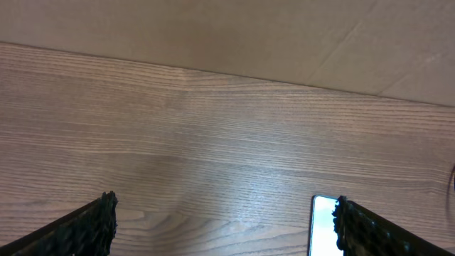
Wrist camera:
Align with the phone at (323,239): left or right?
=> right
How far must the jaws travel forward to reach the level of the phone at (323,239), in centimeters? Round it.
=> roughly 18 cm
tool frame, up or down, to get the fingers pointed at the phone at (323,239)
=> down
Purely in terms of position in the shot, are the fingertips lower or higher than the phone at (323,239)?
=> higher
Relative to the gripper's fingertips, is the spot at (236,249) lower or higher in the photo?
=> lower
